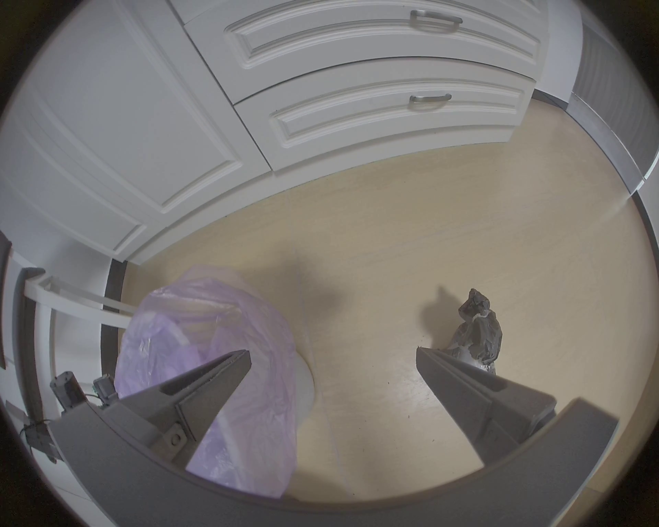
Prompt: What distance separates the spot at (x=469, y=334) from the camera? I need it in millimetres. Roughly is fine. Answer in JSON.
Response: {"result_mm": 188}

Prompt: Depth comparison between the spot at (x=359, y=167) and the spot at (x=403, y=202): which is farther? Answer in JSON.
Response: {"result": "spot at (x=359, y=167)"}

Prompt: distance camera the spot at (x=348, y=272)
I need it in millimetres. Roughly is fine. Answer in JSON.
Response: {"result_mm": 354}

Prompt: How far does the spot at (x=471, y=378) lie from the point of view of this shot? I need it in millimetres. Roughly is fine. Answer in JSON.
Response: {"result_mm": 48}

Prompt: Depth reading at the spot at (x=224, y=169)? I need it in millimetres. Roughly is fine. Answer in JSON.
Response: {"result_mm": 355}

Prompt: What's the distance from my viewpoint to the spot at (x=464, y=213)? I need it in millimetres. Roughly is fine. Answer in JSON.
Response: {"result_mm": 340}

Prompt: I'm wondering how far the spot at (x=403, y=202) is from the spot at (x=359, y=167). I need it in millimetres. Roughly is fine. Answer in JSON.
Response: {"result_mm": 166}

